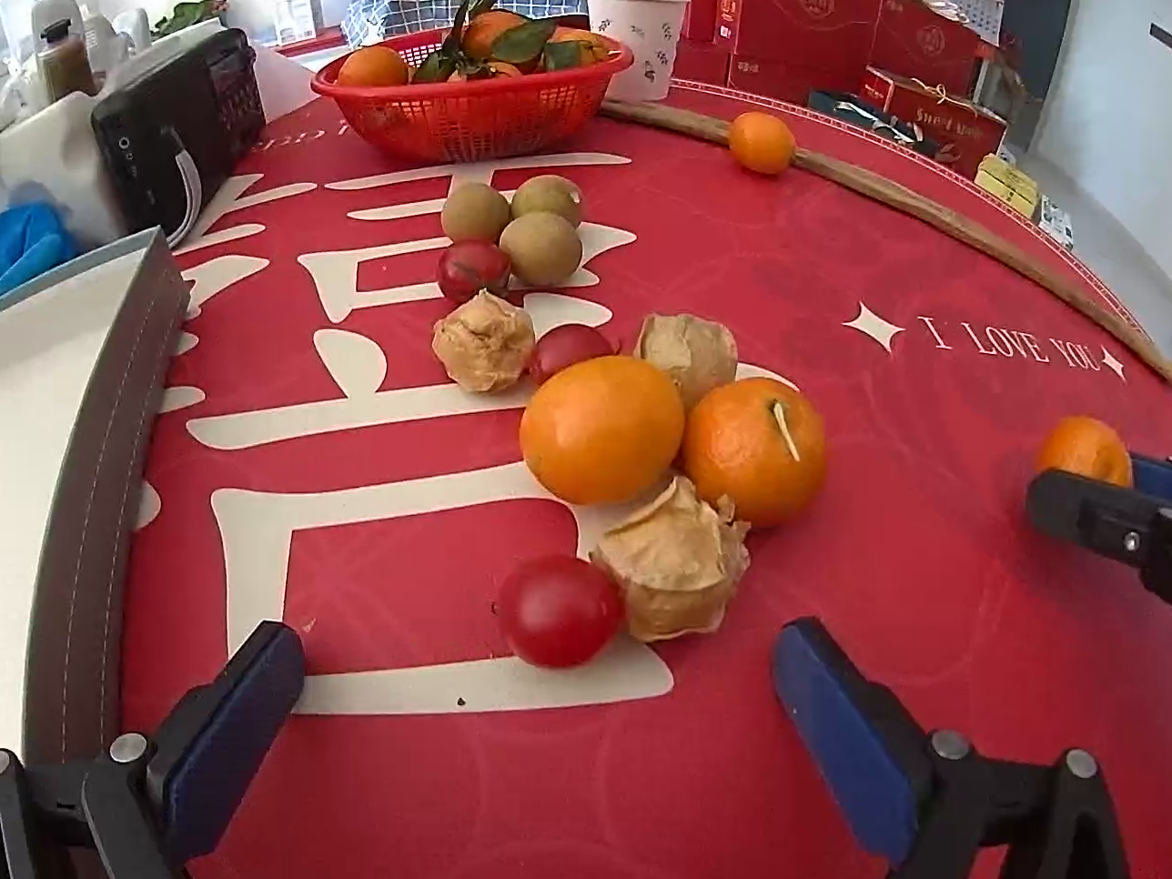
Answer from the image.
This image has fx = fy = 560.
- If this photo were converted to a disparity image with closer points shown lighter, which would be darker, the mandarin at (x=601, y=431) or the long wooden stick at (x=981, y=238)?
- the long wooden stick
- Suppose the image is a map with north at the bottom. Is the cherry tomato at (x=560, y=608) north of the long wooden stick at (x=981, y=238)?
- yes
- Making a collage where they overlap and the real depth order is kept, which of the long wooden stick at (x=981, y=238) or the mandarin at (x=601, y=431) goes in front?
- the mandarin
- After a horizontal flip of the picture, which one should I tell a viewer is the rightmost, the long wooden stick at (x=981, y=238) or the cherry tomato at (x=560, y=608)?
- the cherry tomato
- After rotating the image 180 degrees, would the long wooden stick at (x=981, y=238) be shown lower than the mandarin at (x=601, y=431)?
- yes
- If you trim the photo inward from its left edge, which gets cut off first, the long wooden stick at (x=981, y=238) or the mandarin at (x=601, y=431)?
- the mandarin
